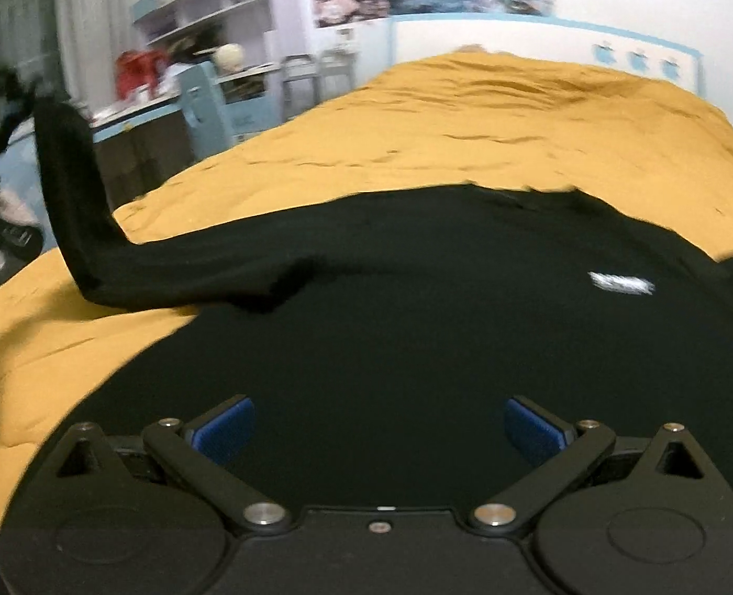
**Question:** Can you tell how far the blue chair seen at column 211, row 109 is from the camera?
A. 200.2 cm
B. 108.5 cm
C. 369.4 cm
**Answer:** B

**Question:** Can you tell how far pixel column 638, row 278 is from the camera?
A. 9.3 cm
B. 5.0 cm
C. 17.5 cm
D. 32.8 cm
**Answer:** D

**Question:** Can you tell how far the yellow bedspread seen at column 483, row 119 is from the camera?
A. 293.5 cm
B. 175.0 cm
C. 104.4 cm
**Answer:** C

